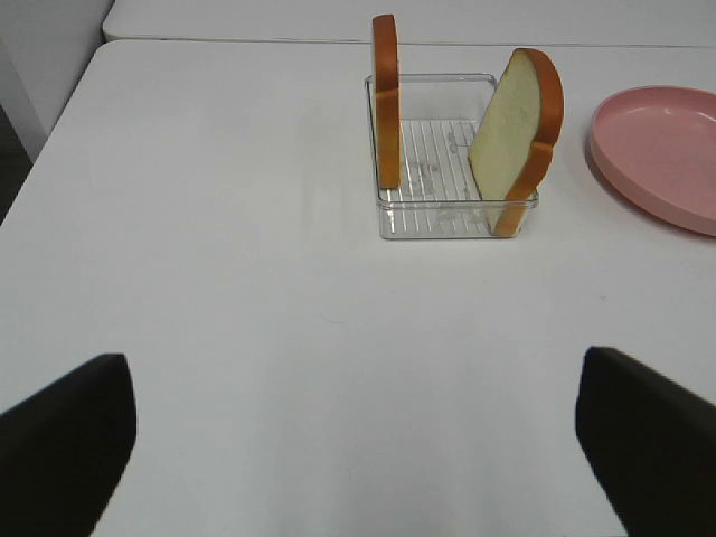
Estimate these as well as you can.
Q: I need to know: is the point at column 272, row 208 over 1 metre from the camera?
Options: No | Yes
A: No
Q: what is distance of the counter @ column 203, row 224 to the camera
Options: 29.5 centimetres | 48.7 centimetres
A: 48.7 centimetres
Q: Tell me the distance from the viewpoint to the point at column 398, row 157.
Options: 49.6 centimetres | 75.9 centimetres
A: 49.6 centimetres
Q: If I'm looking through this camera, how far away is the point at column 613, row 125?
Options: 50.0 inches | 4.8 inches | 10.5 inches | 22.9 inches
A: 22.9 inches
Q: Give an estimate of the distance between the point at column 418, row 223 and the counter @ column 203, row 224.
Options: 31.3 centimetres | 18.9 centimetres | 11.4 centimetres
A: 18.9 centimetres
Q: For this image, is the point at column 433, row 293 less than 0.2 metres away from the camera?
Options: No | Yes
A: No
